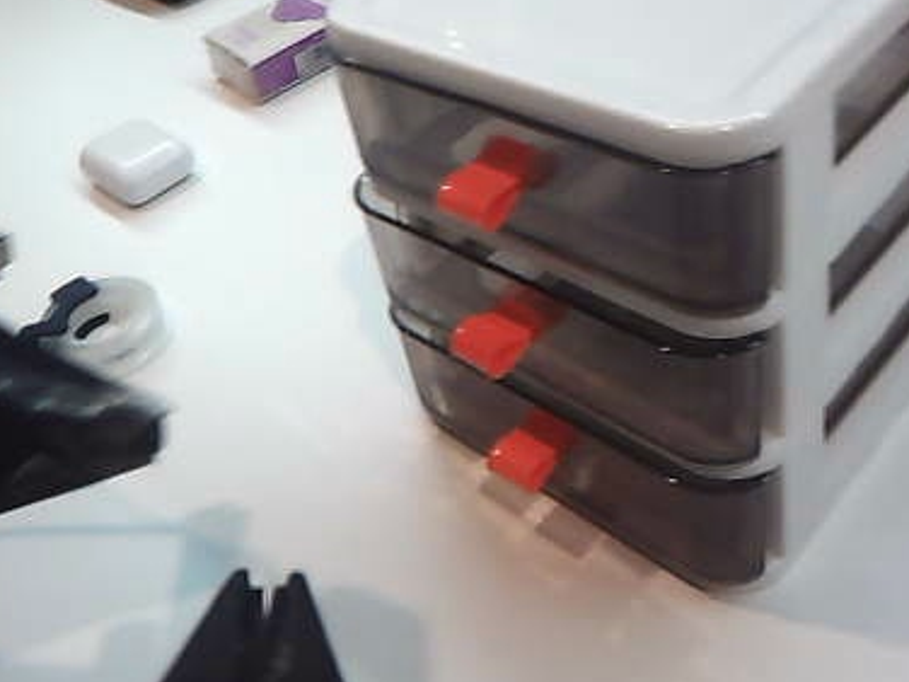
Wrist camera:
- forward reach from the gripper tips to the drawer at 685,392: 14.4 cm
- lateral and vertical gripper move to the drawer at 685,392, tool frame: right by 8.2 cm; down by 10.2 cm
